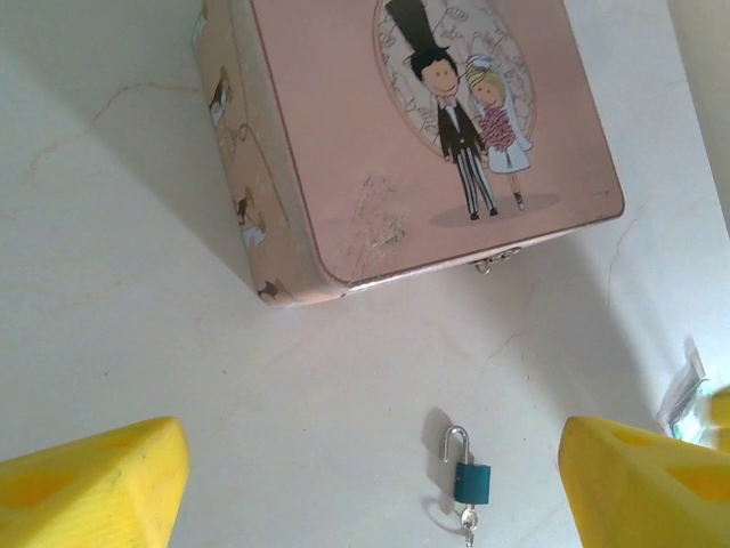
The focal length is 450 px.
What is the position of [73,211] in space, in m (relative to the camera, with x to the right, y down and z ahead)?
(-0.141, -0.030, 0.215)

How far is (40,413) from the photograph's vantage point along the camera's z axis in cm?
19.5

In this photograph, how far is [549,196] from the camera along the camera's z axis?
26.7 centimetres

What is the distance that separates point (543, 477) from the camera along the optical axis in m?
0.343

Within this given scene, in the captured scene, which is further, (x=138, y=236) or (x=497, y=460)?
(x=497, y=460)

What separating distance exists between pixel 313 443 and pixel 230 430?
4.8cm

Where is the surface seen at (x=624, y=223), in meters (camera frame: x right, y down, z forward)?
(0.272, -0.053, 0.467)

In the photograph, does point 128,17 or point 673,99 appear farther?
point 673,99

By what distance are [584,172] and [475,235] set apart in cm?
11.3

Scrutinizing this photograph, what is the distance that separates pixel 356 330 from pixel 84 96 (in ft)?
0.638

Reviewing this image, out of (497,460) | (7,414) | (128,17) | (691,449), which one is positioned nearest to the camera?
(691,449)

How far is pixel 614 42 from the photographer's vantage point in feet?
1.742

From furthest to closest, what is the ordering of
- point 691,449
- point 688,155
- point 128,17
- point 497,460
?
point 688,155
point 497,460
point 128,17
point 691,449

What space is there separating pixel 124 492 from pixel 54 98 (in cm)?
22.2

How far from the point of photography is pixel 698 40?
651mm

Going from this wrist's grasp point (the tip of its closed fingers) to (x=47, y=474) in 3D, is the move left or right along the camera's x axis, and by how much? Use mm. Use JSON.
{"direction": "left", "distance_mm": 52}

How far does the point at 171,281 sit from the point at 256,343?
0.181 feet

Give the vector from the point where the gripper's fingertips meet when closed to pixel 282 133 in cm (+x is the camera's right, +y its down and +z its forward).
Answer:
(-3.7, -9.4, 9.5)

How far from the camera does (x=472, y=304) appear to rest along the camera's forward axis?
0.336 metres

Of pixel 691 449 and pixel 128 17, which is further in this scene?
pixel 128 17

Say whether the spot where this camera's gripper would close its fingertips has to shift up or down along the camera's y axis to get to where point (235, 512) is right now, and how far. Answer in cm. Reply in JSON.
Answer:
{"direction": "down", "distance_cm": 8.7}

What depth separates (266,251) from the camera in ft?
0.753

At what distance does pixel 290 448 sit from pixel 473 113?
211 mm

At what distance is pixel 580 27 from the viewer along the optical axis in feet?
1.631

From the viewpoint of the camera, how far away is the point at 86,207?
0.218 m

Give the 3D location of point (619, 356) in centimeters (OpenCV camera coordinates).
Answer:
(24.0, 7.9, 42.0)

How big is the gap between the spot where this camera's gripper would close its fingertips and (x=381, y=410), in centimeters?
19.5
